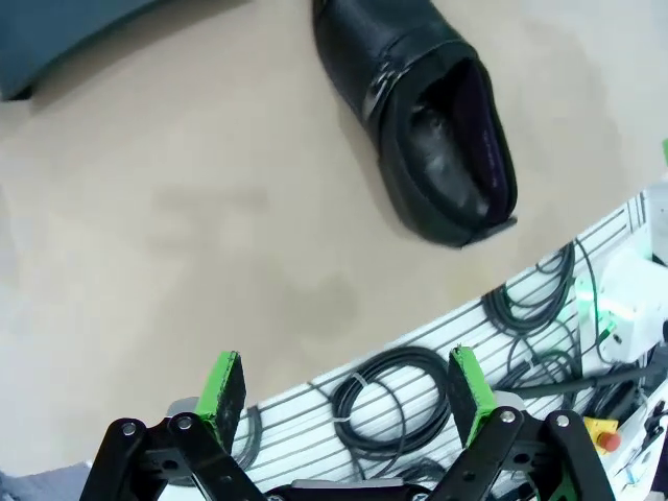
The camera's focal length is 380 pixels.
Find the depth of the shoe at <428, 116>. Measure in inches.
9.7
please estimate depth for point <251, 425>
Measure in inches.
18.2
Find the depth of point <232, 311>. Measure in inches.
11.5
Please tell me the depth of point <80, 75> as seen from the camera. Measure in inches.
9.2
